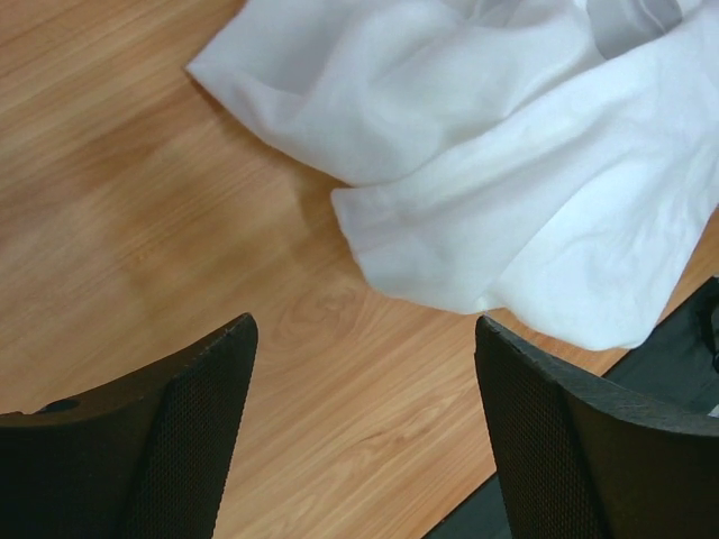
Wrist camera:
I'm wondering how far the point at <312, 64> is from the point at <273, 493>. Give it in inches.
About 7.7 inches.
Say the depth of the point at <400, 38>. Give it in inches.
About 6.5 inches.
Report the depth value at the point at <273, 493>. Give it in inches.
About 8.5 inches.
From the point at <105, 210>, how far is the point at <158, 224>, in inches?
About 0.7 inches.
